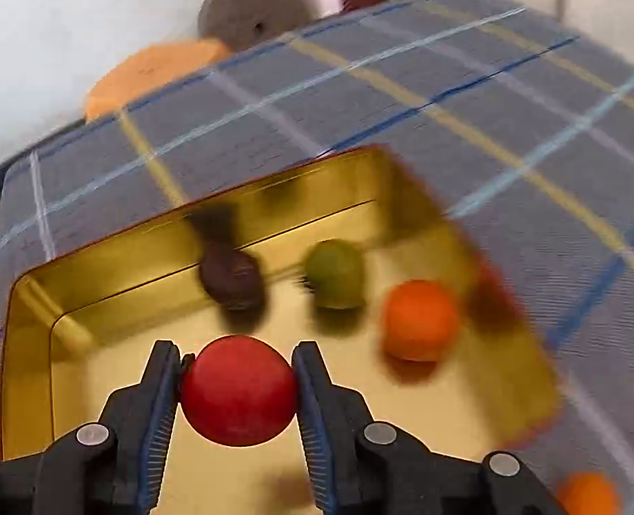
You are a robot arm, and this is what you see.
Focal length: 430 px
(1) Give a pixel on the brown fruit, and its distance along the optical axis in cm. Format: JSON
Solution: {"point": [231, 277], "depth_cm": 22}
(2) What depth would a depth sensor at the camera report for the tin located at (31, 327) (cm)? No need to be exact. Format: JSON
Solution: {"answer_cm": 20}
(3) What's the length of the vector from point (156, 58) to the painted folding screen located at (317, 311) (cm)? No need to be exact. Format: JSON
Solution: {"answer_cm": null}
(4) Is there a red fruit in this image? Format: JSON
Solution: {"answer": true}
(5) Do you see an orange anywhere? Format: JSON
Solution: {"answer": true}
